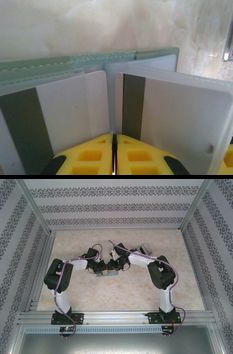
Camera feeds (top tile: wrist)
### What distance is the sage-green card holder located at 109,57 from the robot's fingertips, in inches? Answer in a sentence.
From the fingertips, the distance to the sage-green card holder located at 109,57 comes to 2.1 inches.

